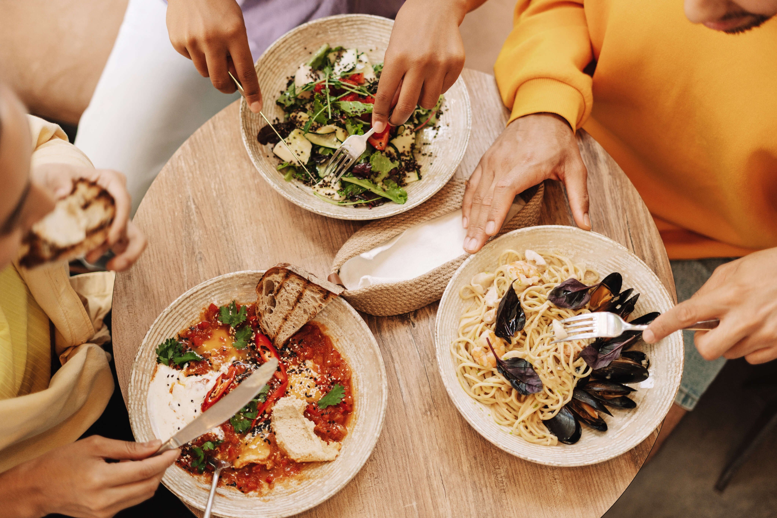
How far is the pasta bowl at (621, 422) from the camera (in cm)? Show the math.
Edge pixels: (434, 344), (682, 344)
Physical size ≈ 27.0 cm
Size in pixels = 682 - 434 = 248 px
Focal length ≈ 680 px
Depth = focal length × physical size / size in pixels = 680 × 27.0 / 248 = 74.0 cm
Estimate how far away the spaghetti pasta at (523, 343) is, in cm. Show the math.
Edge pixels: (532, 251), (532, 443)
Physical size ≈ 21.8 cm
Size in pixels = 443 - 251 = 192 px
Depth = focal length × physical size / size in pixels = 680 × 21.8 / 192 = 77.2 cm
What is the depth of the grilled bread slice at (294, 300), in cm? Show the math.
Edge pixels: (274, 345), (340, 286)
Physical size ≈ 9.5 cm
Size in pixels = √((340 - 274)² + (345 - 286)²) = 89 px
Depth = focal length × physical size / size in pixels = 680 × 9.5 / 89 = 72.6 cm
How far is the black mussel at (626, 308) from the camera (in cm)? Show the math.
Edge pixels: (638, 293), (621, 317)
Physical size ≈ 3.3 cm
Size in pixels = √((638 - 621)² + (317 - 293)²) = 29 px
Depth = focal length × physical size / size in pixels = 680 × 3.3 / 29 = 77.4 cm
